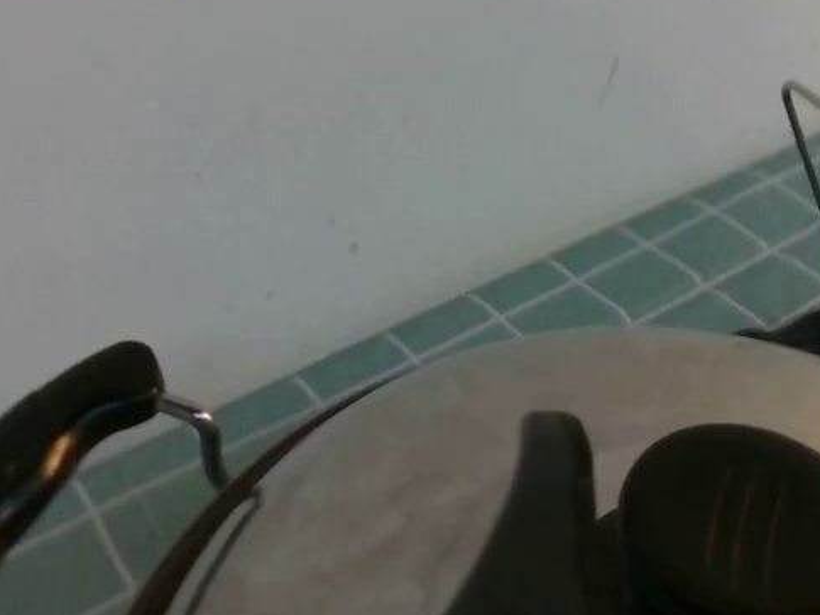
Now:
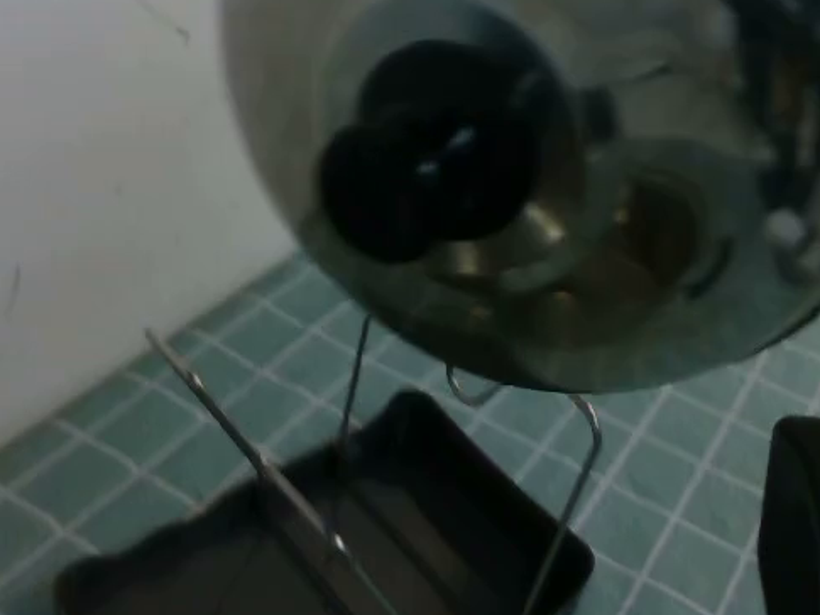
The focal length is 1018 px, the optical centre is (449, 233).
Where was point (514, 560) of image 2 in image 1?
out of view
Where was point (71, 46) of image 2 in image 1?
out of view
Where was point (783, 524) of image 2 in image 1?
on the gripper
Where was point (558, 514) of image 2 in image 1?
out of view
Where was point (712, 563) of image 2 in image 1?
out of view
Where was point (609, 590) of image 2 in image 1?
out of view
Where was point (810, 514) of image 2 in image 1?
on the gripper
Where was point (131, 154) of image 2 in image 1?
out of view
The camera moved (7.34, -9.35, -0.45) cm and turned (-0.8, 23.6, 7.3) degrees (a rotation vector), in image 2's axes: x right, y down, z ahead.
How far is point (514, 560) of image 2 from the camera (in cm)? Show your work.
In image 1: out of view, so can't triangulate
Depth: about 52.7 cm
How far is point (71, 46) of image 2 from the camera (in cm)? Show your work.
In image 1: out of view, so can't triangulate
Depth: about 49.2 cm
